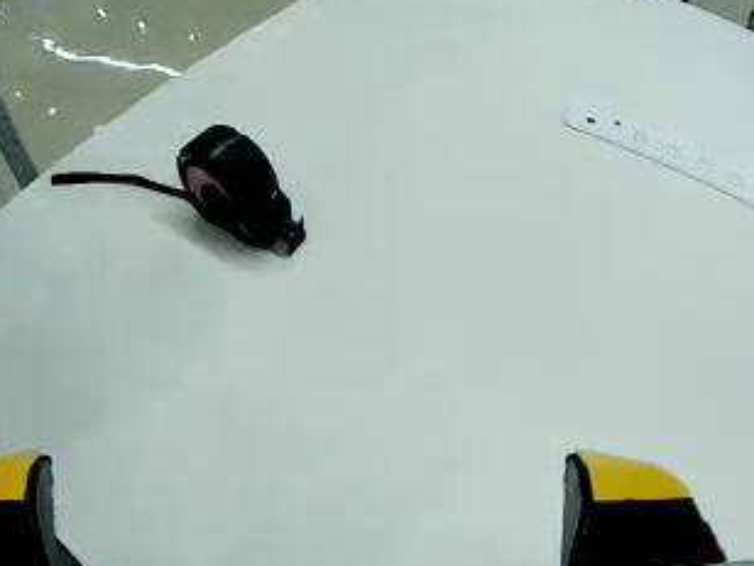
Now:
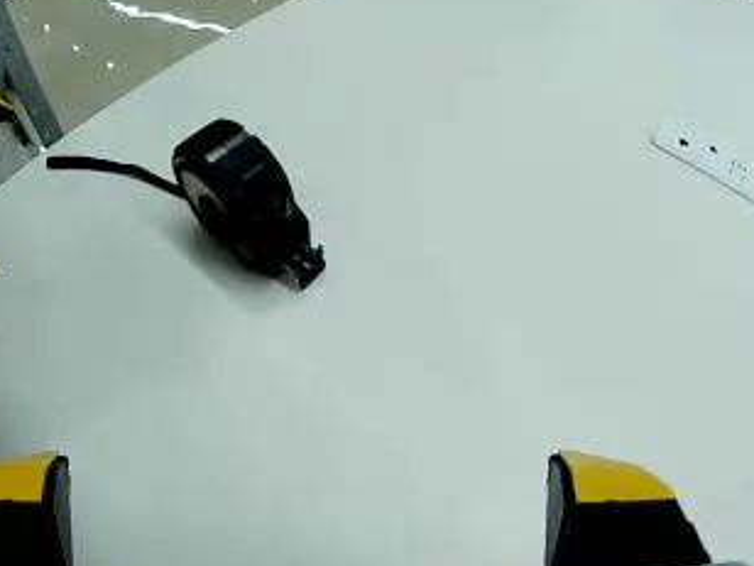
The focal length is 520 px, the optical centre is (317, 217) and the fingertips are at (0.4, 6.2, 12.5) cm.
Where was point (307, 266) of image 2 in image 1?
[292, 235]
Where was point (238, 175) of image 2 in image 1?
[236, 165]
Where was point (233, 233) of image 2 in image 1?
[233, 216]
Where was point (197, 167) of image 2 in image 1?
[201, 162]
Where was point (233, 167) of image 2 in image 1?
[232, 160]
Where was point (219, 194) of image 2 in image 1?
[222, 182]
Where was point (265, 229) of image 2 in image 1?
[259, 208]
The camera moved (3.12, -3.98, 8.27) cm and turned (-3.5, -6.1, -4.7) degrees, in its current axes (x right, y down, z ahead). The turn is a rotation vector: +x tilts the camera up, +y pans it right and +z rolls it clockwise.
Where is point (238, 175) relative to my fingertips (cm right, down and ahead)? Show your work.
In image 1: (236, 165)
Lens distortion: small
Corrected for the turn = (236, 165) rotated by (3.5, 6.1, 4.7) degrees = (297, 129)
Disparity in x = 297 - 238 = 59 px
Pixels from centre = 297 - 317 = -20 px
Depth = (focal length × move right - pixels from centre × move ahead) / disparity = (520 × 3.12 - (-20) × 8.27) / 59 = (1622.4 - (-165.4)) / 59 = 1787.8 / 59 = 30.3 cm
Right of the camera = (x - centre x) × depth / focal length = (238 - 317) × 30.3 / 520 = -4.6 cm
Down from the camera = (y - centre y) × depth / focal length = (175 - 217) × 30.3 / 520 = -2.4 cm
From the fingertips = (right, down, depth) - fingertips = (-4.6, -2.4, 30.3) - (0.4, 6.2, 12.5) = (-5.0, -8.6, 17.8) cm
Between the fingers? no
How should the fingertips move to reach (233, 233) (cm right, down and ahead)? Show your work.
In image 1: (233, 216)
Lens distortion: small
Corrected for the turn = (233, 216) rotated by (3.5, 6.1, 4.7) degrees = (291, 180)
Disparity in x = 291 - 233 = 58 px
Pixels from centre = 291 - 317 = -26 px
Depth = (focal length × move right - pixels from centre × move ahead) / disparity = (520 × 3.12 - (-26) × 8.27) / 58 = (1622.4 - (-215.02)) / 58 = 1837.42 / 58 = 31.7 cm
Right of the camera = (x - centre x) × depth / focal length = (233 - 317) × 31.7 / 520 = -5.1 cm
Down from the camera = (y - centre y) × depth / focal length = (233 - 217) × 31.7 / 520 = 1.0 cm
From the fingertips = (right, down, depth) - fingertips = (-5.1, 1.0, 31.7) - (0.4, 6.2, 12.5) = (-5.5, -5.2, 19.2) cm
Between the fingers? no
